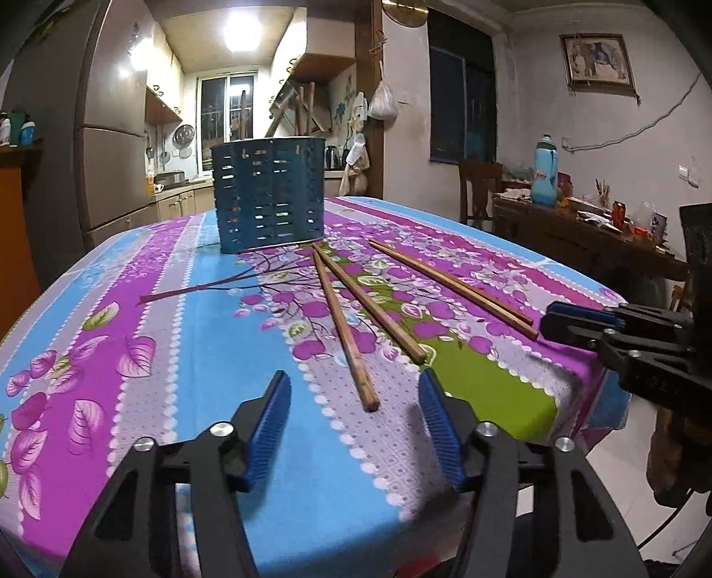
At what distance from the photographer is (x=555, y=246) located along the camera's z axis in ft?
2.776

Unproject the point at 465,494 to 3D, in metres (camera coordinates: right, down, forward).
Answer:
(0.043, 0.078, 0.080)

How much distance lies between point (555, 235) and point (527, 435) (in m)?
1.011

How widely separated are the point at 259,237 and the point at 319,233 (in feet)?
0.271

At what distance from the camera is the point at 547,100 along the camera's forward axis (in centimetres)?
147.2

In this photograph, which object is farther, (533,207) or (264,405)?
(533,207)

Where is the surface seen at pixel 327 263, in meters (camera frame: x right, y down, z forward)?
(-0.029, -0.027, 0.290)

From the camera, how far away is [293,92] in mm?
1924

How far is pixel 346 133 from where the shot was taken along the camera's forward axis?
6.129ft

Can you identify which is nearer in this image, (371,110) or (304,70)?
(371,110)

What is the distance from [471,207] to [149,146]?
10.904ft

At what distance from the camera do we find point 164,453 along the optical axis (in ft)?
0.192

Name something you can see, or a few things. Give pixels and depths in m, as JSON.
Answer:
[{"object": "blue perforated utensil holder", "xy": [272, 195], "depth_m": 0.319}, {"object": "side table", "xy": [582, 226], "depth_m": 0.690}, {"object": "blue bottle", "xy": [544, 172], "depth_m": 1.011}, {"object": "flowered tablecloth", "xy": [149, 309], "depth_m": 0.199}]

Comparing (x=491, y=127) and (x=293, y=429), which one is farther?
(x=491, y=127)

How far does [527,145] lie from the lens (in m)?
1.837

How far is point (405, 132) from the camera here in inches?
60.06

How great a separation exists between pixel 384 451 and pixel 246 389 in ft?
0.249

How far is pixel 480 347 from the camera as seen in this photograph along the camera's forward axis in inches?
6.51
